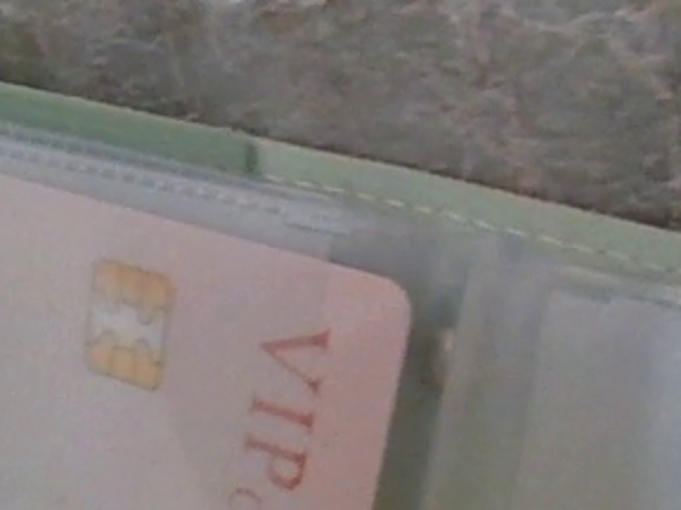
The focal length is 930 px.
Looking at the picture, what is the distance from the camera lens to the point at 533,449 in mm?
82

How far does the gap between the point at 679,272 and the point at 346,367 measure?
0.032m

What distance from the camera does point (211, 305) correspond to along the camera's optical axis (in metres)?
0.093

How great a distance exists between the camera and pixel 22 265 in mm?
101

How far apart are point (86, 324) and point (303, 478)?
0.028m

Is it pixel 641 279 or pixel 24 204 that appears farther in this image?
pixel 24 204

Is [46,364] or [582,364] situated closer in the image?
[582,364]

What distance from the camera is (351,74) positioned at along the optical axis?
8.9 cm

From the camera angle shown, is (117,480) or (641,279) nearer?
(641,279)

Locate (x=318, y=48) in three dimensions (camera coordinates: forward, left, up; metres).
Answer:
(0.090, 0.002, 0.019)

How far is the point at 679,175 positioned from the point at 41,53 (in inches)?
2.63

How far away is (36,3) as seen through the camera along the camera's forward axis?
0.337ft

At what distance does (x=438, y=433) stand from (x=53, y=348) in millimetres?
43

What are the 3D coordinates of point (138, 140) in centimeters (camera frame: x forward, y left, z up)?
(9.6, 2.0, 1.1)

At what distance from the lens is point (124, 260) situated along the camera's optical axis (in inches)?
3.79

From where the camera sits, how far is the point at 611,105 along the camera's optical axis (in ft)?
0.261

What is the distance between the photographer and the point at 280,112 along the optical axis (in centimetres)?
9.2

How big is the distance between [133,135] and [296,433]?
0.112ft

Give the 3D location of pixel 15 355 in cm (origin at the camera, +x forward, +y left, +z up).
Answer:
(10.2, 3.5, -1.1)

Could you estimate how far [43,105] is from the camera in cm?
10.1
